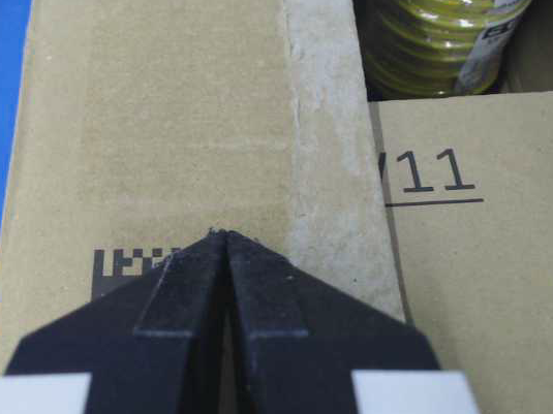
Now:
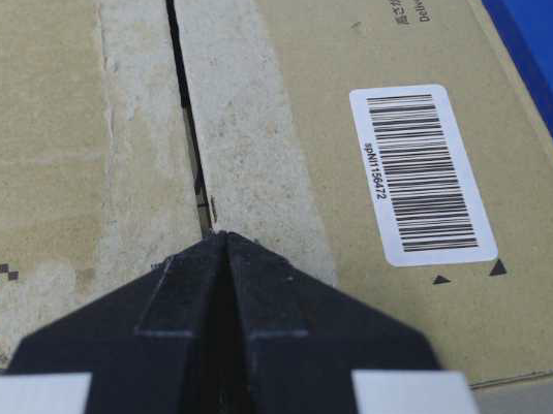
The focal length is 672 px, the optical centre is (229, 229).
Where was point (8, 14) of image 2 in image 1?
out of view
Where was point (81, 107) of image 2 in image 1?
[267, 94]
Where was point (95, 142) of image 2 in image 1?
[282, 132]
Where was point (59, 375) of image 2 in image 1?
on the gripper
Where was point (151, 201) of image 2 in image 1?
[338, 197]
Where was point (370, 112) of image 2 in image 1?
moved
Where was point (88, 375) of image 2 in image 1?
on the gripper
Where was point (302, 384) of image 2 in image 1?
on the gripper
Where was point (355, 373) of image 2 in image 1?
on the gripper
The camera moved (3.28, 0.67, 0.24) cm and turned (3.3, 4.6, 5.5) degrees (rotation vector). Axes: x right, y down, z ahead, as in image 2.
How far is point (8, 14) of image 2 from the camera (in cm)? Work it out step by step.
Same point in image 1: out of view, so can't triangulate
Estimated depth ≈ 20.0 cm
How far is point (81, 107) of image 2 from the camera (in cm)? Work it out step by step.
Same point in image 1: (267, 94)
Lens distortion: small
Corrected for the turn = (267, 94) rotated by (-3.3, -4.6, -5.5) degrees = (202, 133)
Shift in x = 202 − 81 = 121 px
Pixels from centre = 202 − 229 = -27 px
Depth = (focal length × move right − pixels from centre × move ahead) ÷ shift = (672 × 3.28 − (-27) × 0.24) ÷ 121 = (2204.16 − (-6.48)) ÷ 121 = 2210.64 ÷ 121 = 18.3 cm
